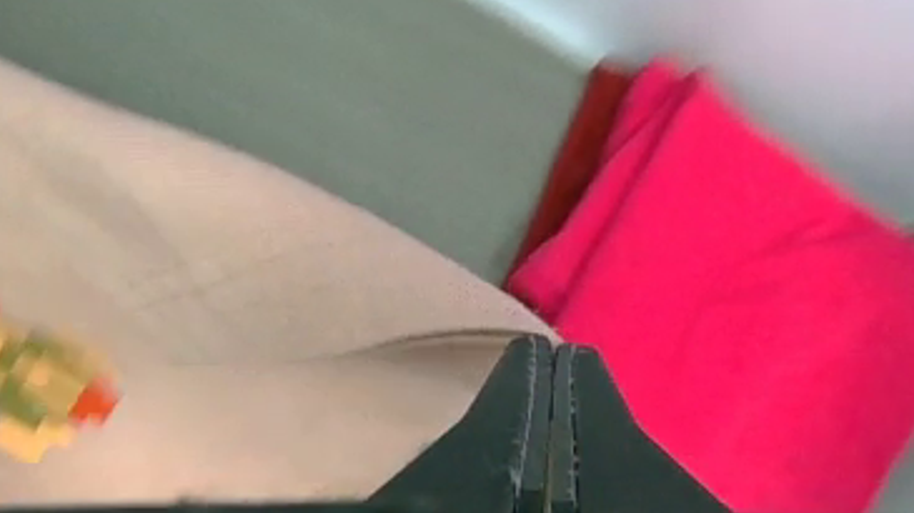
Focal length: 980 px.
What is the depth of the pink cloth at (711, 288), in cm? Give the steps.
Physical size ≈ 22.4 cm
Opposite edges: (587, 192), (908, 440)
Size in pixels = √((908 - 587)² + (440 - 192)²) = 406 px
Distance = focal length × physical size / size in pixels = 980 × 22.4 / 406 = 54.1 cm
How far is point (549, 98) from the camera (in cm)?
59.7
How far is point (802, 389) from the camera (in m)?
0.534
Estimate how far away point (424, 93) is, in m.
0.560
